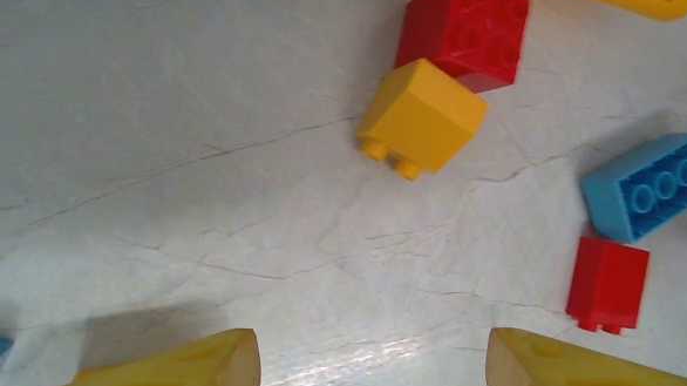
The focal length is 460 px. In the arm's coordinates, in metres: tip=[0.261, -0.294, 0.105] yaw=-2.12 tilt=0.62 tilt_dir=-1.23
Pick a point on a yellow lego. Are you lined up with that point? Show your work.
Yellow lego: pixel (420, 116)
Going straight down, the gripper lands at: (277, 278)
Gap right in the image ~ 0.044 m
Gap up in the image ~ 0.057 m
Image right, in the arm's axes = (cos(yaw), sin(yaw)) = (cos(-2.12), sin(-2.12)) = (-0.522, -0.853)
Image up, in the arm's axes = (-sin(yaw), cos(yaw)) = (0.853, -0.522)
Move = gap right * image right + gap up * image up = 0.044 * (-0.522, -0.853) + 0.057 * (0.853, -0.522) = (0.026, -0.067) m
Target = tip + move = (0.261, -0.294) + (0.026, -0.067) = (0.287, -0.361) m
Length of the move = sqrt(0.026**2 + (-0.067)**2) = 0.072 m
Lined up (within 0.02 m)? 0.072 >= 0.02, so no
